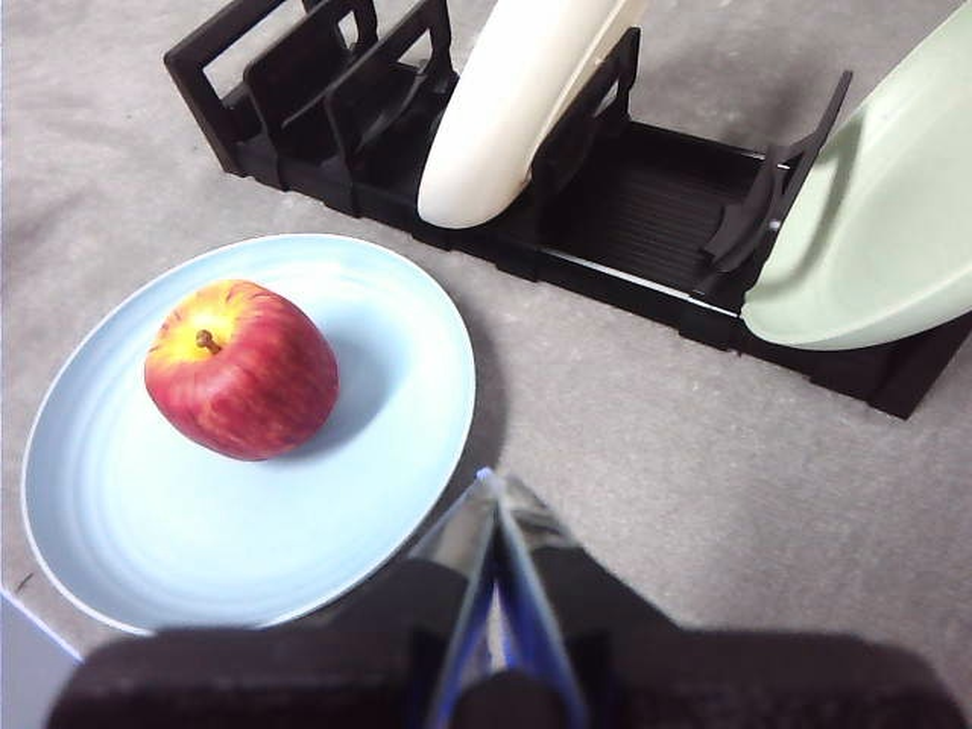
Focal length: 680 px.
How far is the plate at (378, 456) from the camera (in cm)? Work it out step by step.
True span ≈ 19.9 cm
Edges: (27, 447), (471, 416)
Span in pixels = √((471 − 27)² + (447 − 416)²) = 445 px
Distance from the camera = focal length × true span / span in pixels = 680 × 19.9 / 445 = 30.4 cm
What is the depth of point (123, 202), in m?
0.42
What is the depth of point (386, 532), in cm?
27.2
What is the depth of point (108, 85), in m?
0.49
